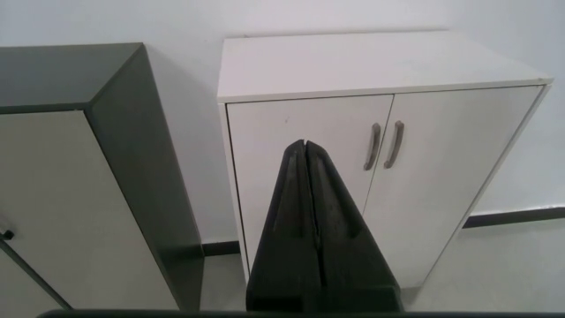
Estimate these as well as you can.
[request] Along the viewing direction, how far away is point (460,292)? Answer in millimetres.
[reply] 913mm
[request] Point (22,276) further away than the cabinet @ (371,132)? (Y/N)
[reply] Y
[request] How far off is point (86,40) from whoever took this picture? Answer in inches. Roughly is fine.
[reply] 22in
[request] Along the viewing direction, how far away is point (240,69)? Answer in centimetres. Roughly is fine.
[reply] 45cm
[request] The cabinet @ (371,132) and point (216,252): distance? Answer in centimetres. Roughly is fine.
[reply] 75cm
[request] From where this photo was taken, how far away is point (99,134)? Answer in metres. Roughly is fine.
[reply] 0.40m
